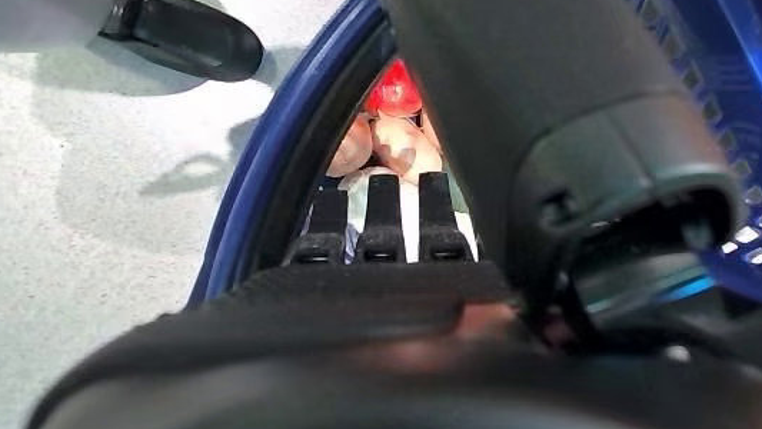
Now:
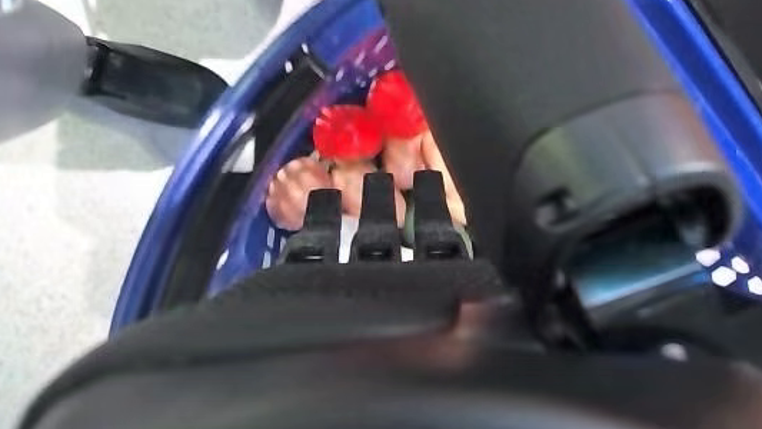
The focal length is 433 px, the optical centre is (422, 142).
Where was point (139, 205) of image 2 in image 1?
[169, 150]
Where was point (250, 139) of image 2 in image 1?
moved
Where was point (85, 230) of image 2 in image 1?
[115, 172]
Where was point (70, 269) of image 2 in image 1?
[101, 209]
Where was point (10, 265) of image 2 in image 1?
[42, 201]
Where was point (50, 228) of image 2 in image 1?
[82, 167]
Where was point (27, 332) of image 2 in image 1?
[59, 267]
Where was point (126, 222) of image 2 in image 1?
[156, 166]
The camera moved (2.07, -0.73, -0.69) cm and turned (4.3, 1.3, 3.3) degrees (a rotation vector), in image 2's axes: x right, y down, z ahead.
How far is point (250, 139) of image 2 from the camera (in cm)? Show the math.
In image 1: it moved, so can't triangulate
Depth by eye ≈ 13.6 cm
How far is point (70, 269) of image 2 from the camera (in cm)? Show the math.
In image 1: (101, 209)
Lens distortion: small
With the camera's turn undone = (101, 209) rotated by (-4.3, -1.3, -3.3) degrees = (86, 264)
Shift in x = 86 - 70 = 16 px
Pixels from centre = 86 - 422 = -336 px
Depth = (focal length * move right - pixels from centre * move ahead) / shift = (433 * 2.07 - (-336) * (-0.69)) / 16 = (896.31 - 231.84) / 16 = 664.47 / 16 = 41.5 cm
